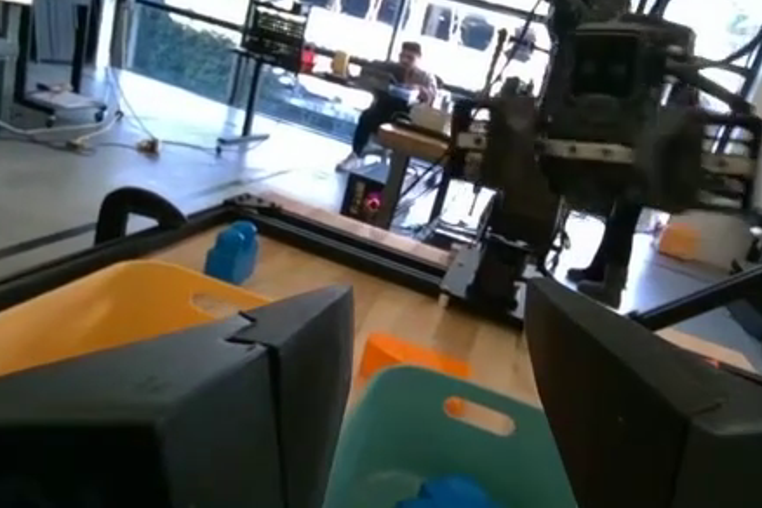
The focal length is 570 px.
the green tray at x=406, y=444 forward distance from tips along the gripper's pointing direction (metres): 0.208
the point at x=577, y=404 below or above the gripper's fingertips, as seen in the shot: below
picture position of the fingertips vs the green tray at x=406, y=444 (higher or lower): higher
